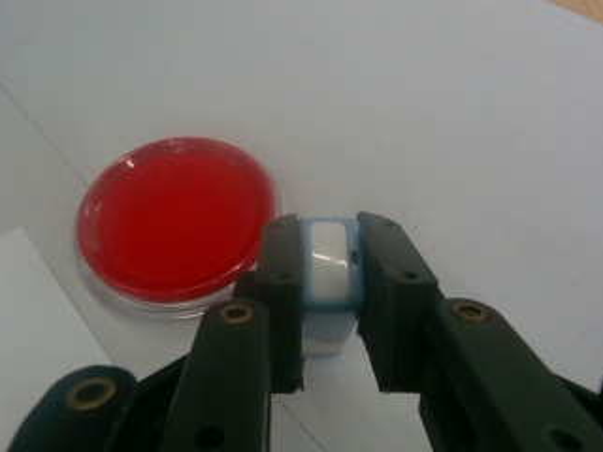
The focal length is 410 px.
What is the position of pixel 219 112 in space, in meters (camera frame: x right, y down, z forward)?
(-0.042, -0.059, 0.209)

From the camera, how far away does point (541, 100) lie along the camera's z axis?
220mm

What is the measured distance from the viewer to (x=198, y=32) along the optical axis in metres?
0.246

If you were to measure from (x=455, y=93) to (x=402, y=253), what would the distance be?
17.1 cm

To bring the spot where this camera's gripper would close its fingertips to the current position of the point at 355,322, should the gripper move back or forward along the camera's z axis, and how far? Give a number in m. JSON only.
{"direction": "back", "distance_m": 0.019}

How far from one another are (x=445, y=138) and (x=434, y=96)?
3.0cm

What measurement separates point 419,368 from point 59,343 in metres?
0.128

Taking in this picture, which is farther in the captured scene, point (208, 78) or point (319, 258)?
point (208, 78)

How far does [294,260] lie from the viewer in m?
0.083

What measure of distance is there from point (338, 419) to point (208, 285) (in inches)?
2.42

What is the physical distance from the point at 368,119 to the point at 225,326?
6.50 inches

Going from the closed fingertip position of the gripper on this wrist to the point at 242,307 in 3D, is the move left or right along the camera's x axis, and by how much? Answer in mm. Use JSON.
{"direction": "left", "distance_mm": 16}

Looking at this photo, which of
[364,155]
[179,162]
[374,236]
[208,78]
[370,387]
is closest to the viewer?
[374,236]

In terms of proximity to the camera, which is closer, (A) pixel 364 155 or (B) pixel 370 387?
(B) pixel 370 387

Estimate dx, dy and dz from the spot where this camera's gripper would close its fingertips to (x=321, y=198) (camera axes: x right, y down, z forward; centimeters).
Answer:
(0.3, -1.8, 6.8)

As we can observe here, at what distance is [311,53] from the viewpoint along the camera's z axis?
238mm

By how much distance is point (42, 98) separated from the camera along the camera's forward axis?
211 millimetres

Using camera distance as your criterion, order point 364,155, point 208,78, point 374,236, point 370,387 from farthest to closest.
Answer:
point 208,78, point 364,155, point 370,387, point 374,236

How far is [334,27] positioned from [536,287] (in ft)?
0.612

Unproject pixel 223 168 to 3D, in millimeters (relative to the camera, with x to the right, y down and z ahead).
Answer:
(-33, -24, 172)

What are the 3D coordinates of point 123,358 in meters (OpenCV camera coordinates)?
(-0.062, 0.047, 0.141)

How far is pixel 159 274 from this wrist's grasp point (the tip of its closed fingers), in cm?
6.7

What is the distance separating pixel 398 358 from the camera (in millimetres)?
76

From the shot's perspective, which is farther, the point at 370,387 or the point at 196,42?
the point at 196,42

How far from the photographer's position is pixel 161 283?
143 millimetres

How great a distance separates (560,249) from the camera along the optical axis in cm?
17.0

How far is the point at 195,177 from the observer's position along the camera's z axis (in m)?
0.169
